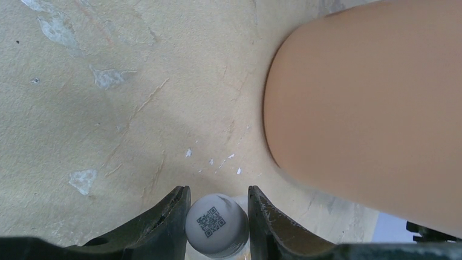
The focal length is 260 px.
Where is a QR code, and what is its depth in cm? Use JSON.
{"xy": [211, 222], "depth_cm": 12.1}
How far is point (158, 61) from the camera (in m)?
0.20
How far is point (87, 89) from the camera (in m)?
0.17
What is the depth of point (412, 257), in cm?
3.2
